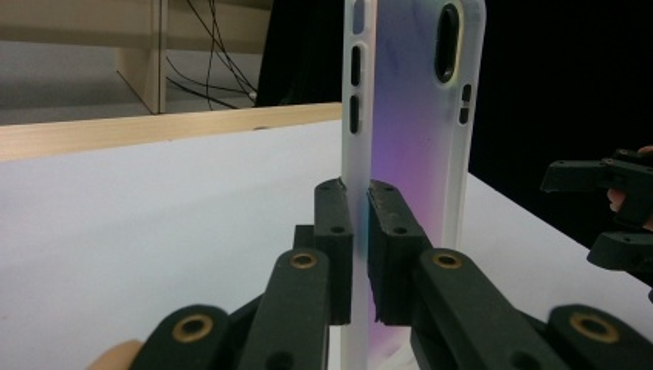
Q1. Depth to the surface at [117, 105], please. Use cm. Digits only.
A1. 156.9

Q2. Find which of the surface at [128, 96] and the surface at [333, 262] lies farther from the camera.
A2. surface at [128, 96]

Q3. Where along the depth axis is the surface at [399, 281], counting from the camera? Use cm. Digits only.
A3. 7.7

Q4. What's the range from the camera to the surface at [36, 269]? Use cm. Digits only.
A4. 22.2

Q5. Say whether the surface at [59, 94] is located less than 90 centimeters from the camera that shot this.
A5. nope

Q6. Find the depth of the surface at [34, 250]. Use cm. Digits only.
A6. 23.2

